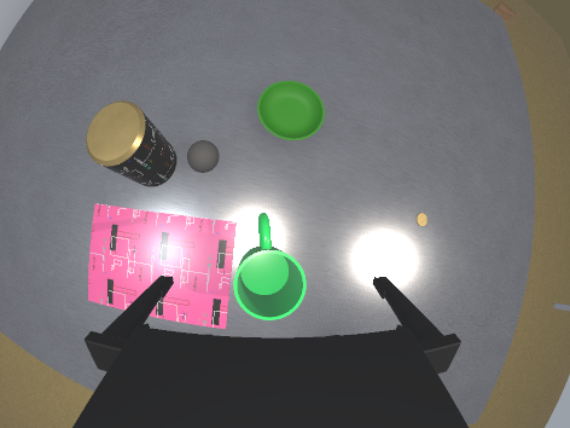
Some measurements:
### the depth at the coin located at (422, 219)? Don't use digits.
three hundred fifty-nine millimetres

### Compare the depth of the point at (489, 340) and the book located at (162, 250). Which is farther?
the point at (489, 340)

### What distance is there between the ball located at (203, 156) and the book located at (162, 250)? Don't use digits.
one hundred twenty-six millimetres

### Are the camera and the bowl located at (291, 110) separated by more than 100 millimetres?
yes

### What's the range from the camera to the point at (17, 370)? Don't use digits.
nine hundred twenty-eight millimetres

